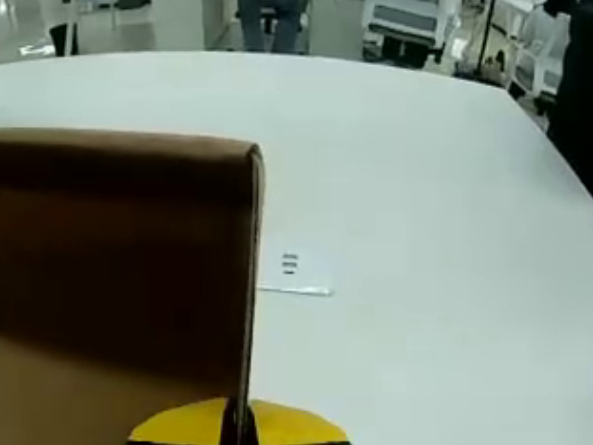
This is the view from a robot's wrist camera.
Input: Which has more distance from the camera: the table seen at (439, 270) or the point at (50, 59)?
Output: point at (50, 59)
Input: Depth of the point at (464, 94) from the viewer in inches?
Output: 30.1
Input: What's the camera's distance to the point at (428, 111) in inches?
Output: 26.2
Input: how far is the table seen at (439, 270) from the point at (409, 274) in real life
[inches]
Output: 1.4
